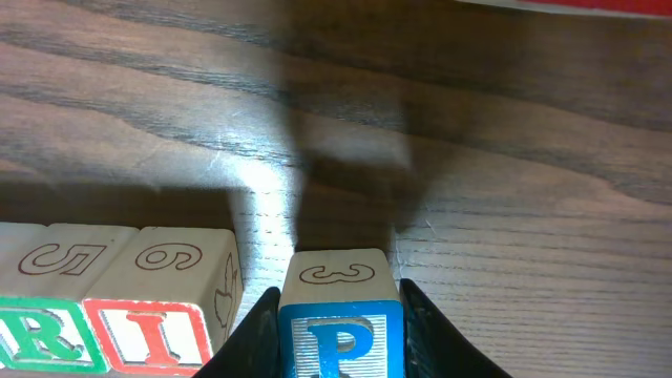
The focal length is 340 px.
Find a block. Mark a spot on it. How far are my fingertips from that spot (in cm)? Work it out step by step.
Where the fingertips would meet: at (331, 312), depth ≈ 9.5 cm
Block: at (341, 310), depth ≈ 8.1 cm
Forward = object depth - fingertip depth = 8.1 - 9.5 = -1.4 cm
Right of the fingertips ≈ 0.2 cm
Down from the fingertips ≈ -0.5 cm
Straight-line distance = √(forward² + right² + down²) = √((-1.4)² + 0.2² + (-0.5)²) = 1.5 cm
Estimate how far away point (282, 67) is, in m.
0.084
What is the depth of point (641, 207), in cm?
10.0
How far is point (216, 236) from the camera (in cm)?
10.3
